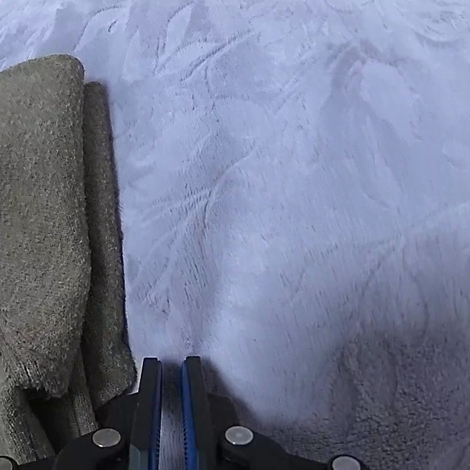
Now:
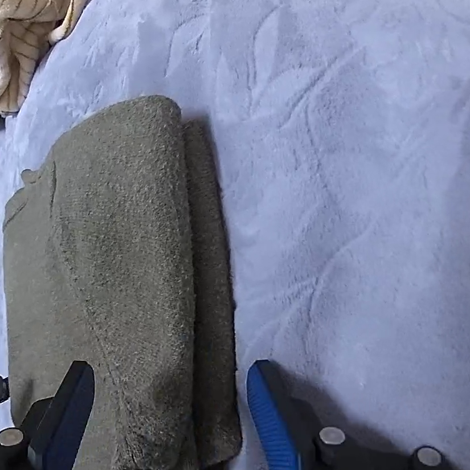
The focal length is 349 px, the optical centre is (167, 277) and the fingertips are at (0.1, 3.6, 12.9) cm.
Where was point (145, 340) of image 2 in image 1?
[28, 266]
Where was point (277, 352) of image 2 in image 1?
[174, 260]
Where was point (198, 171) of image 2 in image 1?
[95, 120]
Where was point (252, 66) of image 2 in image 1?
[163, 40]
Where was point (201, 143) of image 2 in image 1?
[100, 100]
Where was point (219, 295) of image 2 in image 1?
[108, 223]
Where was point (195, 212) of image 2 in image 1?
[88, 151]
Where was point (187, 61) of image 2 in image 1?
[98, 39]
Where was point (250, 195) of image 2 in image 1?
[149, 133]
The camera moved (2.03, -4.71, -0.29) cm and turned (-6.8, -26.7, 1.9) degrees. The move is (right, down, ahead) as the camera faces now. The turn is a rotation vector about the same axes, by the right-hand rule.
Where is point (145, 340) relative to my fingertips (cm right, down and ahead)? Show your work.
Match in image 1: (28, 266)
Lens distortion: small
Corrected for the turn = (28, 266) rotated by (6.8, 26.7, -1.9) degrees = (196, 227)
Disparity in y = 227 - 340 = -113 px
Pixels from centre = 227 - 277 = -50 px
Depth = (focal length × move down - pixels from centre × move ahead) / disparity = (349 × (-4.71) - (-50) × (-0.29)) / (-113) = (-1643.79 - 14.5) / (-113) = -1658.29 / (-113) = 14.7 cm
Right of the camera = (x - centre x) × depth / focal length = (145 - 167) × 14.7 / 349 = -0.9 cm
Down from the camera = (y - centre y) × depth / focal length = (340 - 277) × 14.7 / 349 = 2.7 cm
Offset = (right, down, depth) - fingertips = (-0.9, 2.7, 14.7) - (0.1, 3.6, 12.9) = (-1.0, -0.9, 1.8) cm
Is that point where the fingertips would close? no
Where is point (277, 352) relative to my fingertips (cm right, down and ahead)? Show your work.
Match in image 1: (174, 260)
Lens distortion: small
Corrected for the turn = (174, 260) rotated by (6.8, 26.7, -1.9) degrees = (352, 209)
Disparity in y = 209 - 352 = -143 px
Pixels from centre = 209 - 277 = -68 px
Depth = (focal length × move down - pixels from centre × move ahead) / disparity = (349 × (-4.71) - (-68) × (-0.29)) / (-143) = (-1643.79 - 19.72) / (-143) = -1663.51 / (-143) = 11.6 cm
Right of the camera ≈ 3.8 cm
Down from the camera ≈ 2.6 cm
Offset = (right, down, depth) - fingertips = (3.8, 2.6, 11.6) - (0.1, 3.6, 12.9) = (3.7, -1.0, -1.3) cm
Is that point where the fingertips would close? maybe
